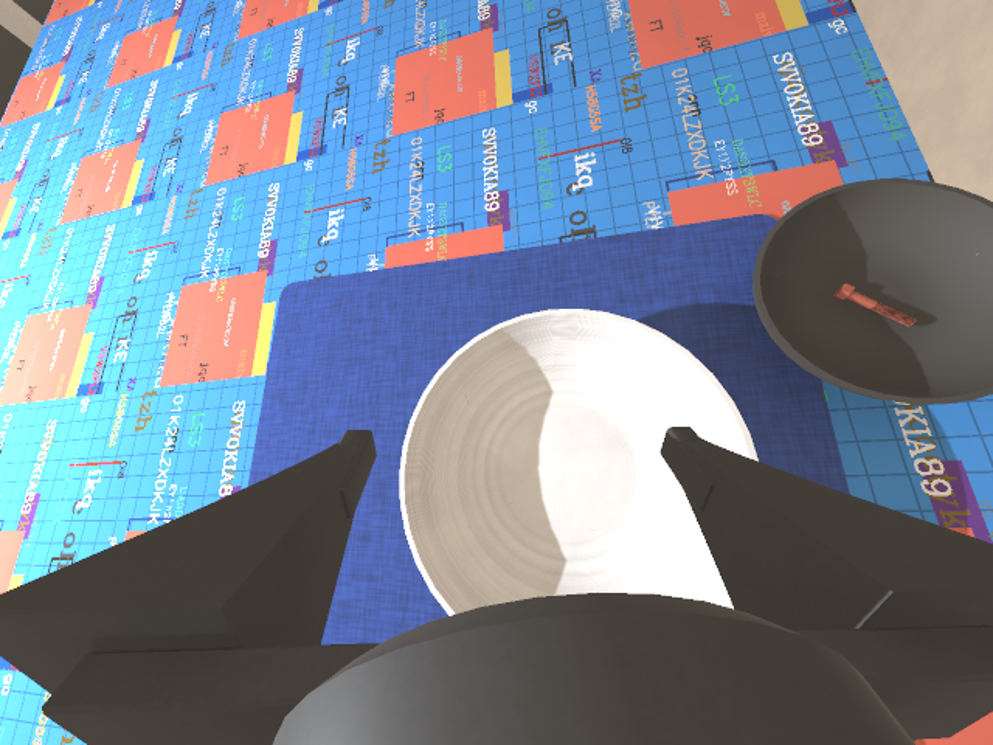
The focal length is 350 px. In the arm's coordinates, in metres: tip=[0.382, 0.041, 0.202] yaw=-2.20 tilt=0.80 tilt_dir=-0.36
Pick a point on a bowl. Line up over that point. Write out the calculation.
Bowl: pixel (560, 464)
Going straight down, the gripper lands at: (555, 455)
Gap right in the image ≈ 0.003 m
Gap up in the image ≈ -0.005 m
Image right, in the arm's axes = (cos(yaw), sin(yaw)) = (cos(-2.20), sin(-2.20)) = (-0.589, -0.808)
Image up, in the arm's axes = (-sin(yaw), cos(yaw)) = (0.808, -0.589)
Move = gap right · image right + gap up · image up = 0.003 · (-0.589, -0.808) + (-0.005) · (0.808, -0.589) = (-0.006, 0.001) m
Goal = tip + move = (0.382, 0.041) + (-0.006, 0.001) = (0.376, 0.042) m
Distance to move = √((-0.006)² + 0.001²) = 0.006 m
Lined up before moving (within 0.02 m)? 0.006 < 0.02, so yes
